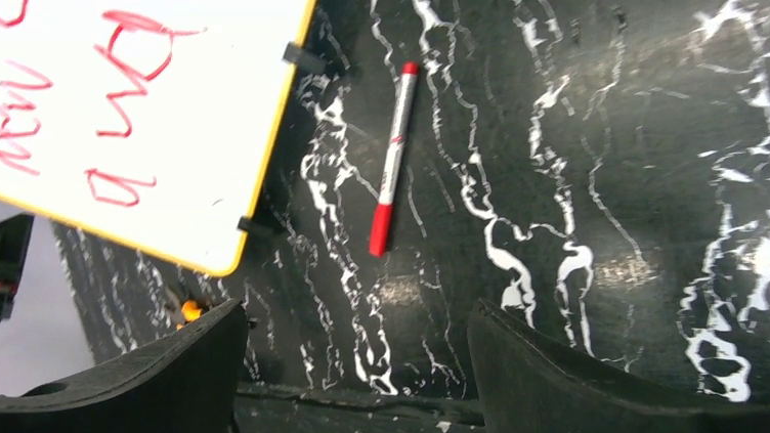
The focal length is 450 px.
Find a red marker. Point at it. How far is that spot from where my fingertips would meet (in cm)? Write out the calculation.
Where the fingertips would meet: pixel (356, 307), depth ≈ 14.9 cm
Red marker: pixel (411, 69), depth ≈ 30.2 cm
Forward = object depth - fingertip depth = 30.2 - 14.9 = 15.3 cm
Right of the fingertips ≈ 3.5 cm
Down from the fingertips ≈ -14.3 cm
Distance = sqrt(forward^2 + right^2 + down^2) = sqrt(15.3^2 + 3.5^2 + (-14.3)^2) = 21.2 cm
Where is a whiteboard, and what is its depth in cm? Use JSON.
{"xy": [110, 99], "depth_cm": 35.6}
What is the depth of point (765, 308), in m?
0.226
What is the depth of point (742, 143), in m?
0.218
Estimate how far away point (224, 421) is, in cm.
12.6
